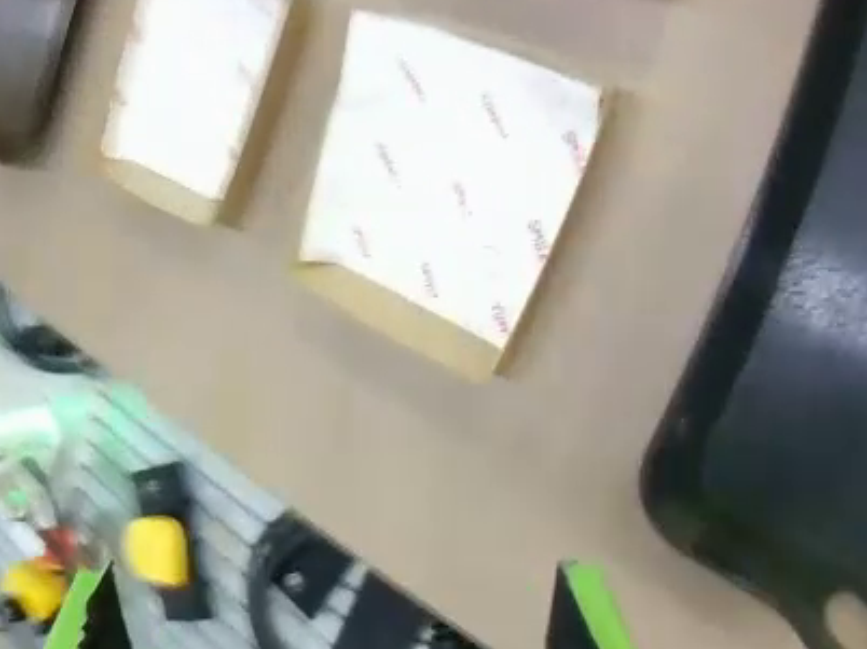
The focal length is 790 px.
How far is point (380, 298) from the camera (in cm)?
40.2
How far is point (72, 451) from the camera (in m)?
0.794
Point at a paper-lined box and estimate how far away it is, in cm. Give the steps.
Position in the image: (456, 154)
Edge pixels: (383, 331), (486, 47)
Span in the image = sqrt((486 - 383)^2 + (331 - 47)^2) = 302 px
Real span ≈ 15.1 cm
Distance from the camera = focal length * real span / span in the image = 790 * 15.1 / 302 = 39.5 cm
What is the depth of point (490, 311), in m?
0.367
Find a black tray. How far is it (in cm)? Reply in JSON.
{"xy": [829, 456], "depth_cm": 27.3}
